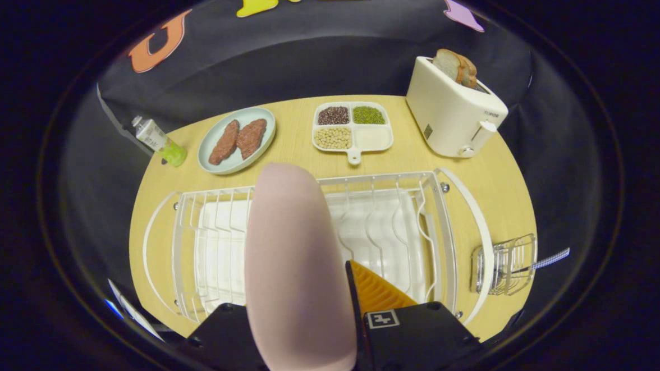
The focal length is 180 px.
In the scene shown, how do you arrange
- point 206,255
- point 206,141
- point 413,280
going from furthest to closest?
point 206,141 > point 206,255 > point 413,280

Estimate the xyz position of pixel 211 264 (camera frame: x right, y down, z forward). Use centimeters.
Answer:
(-22.2, 16.3, 24.9)

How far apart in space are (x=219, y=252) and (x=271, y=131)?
0.982 feet

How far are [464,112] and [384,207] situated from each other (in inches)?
8.94

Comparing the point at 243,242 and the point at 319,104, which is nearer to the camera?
the point at 243,242

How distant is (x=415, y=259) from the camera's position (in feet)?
0.75

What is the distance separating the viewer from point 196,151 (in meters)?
0.42

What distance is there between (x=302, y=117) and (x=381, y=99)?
0.721 ft

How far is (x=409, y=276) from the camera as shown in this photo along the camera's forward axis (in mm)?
214

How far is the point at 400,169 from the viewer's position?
32.3cm

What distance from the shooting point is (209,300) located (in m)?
0.21

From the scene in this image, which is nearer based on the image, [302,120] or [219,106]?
[302,120]

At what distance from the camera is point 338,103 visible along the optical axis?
1.386 feet

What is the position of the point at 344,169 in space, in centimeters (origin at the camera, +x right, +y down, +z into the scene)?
(2.7, -3.3, 33.1)

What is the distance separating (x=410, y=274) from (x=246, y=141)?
17.16 inches

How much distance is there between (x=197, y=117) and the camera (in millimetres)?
504

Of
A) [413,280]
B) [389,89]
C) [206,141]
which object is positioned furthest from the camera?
[389,89]

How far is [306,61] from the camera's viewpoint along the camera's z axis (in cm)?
38.8

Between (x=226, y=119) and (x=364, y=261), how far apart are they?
1.719ft

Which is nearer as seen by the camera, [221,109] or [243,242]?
[243,242]

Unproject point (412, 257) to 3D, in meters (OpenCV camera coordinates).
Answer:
(0.123, 0.122, 0.231)

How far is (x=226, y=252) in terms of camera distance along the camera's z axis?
0.849ft

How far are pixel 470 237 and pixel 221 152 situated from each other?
0.56m
